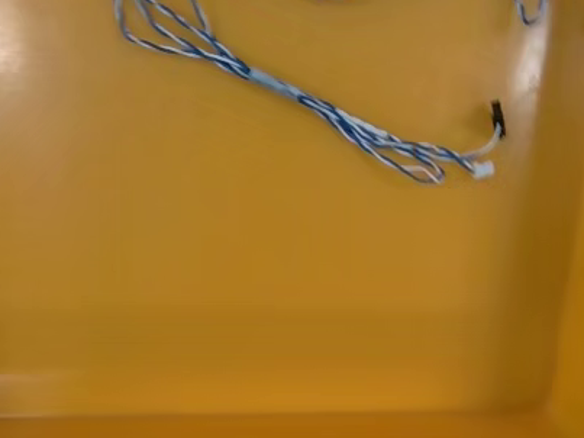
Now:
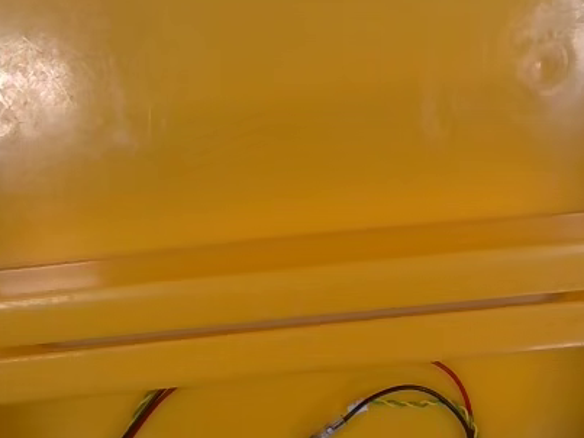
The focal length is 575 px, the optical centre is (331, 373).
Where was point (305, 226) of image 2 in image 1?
[250, 409]
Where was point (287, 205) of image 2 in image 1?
[237, 391]
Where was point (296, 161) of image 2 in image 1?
[247, 358]
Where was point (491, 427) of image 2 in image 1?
out of view
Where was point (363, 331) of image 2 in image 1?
out of view
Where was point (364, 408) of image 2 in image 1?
out of view
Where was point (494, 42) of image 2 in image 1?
[422, 280]
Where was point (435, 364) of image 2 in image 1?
out of view
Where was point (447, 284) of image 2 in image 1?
out of view
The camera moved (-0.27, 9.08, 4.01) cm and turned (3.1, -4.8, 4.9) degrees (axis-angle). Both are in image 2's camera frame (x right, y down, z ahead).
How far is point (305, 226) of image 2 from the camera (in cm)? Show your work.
Same point in image 1: (250, 409)
Lens distortion: small
Without the rotation = (250, 409) rotated by (-3.1, 4.8, -4.9) degrees = (303, 445)
Disparity in y = 445 − 226 = 219 px
Pixels from centre = 445 − 373 = 72 px
Depth = (focal length × move down − pixels from centre × move ahead) / disparity = (575 × 9.08 − 72 × 4.01) / 219 = (5221 − 288.72) / 219 = 4932.28 / 219 = 22.5 cm
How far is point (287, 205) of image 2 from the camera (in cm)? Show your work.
Same point in image 1: (237, 391)
Lens distortion: small
Without the rotation = (237, 391) rotated by (-3.1, 4.8, -4.9) degrees = (289, 428)
Disparity in y = 428 − 205 = 223 px
Pixels from centre = 428 − 373 = 55 px
Depth = (focal length × move down − pixels from centre × move ahead) / disparity = (575 × 9.08 − 55 × 4.01) / 223 = (5221 − 220.55) / 223 = 5000.45 / 223 = 22.4 cm
